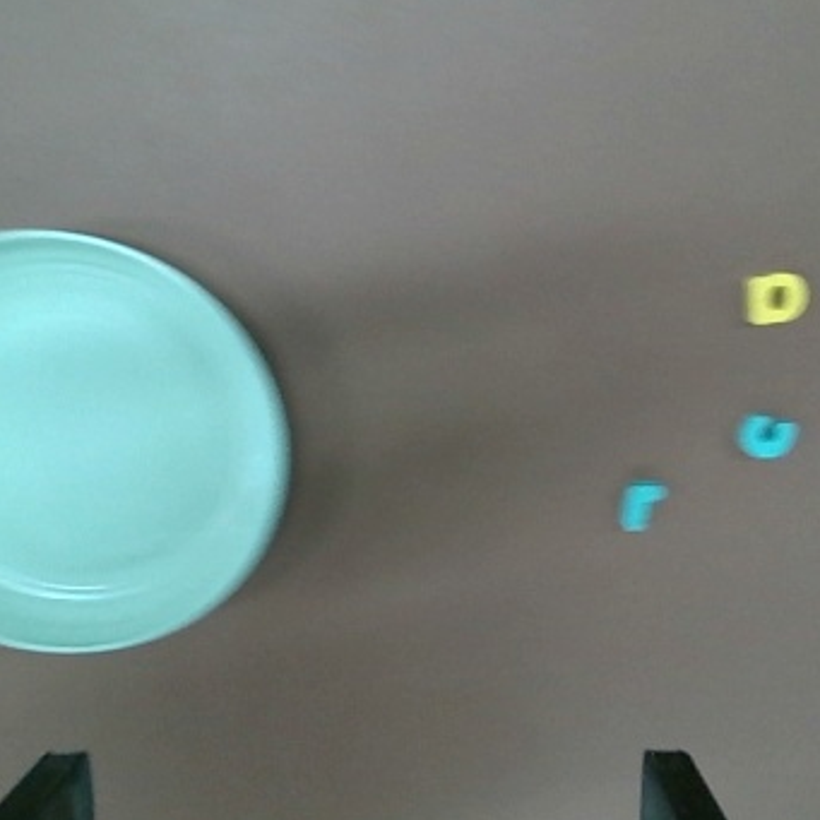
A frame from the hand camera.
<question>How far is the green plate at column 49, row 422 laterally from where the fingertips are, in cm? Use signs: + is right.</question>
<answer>-16.5</answer>
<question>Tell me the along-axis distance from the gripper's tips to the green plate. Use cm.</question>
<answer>26.8</answer>
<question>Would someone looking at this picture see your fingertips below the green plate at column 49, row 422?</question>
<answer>yes</answer>
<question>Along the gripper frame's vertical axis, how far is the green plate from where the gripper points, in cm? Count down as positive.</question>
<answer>-3.8</answer>
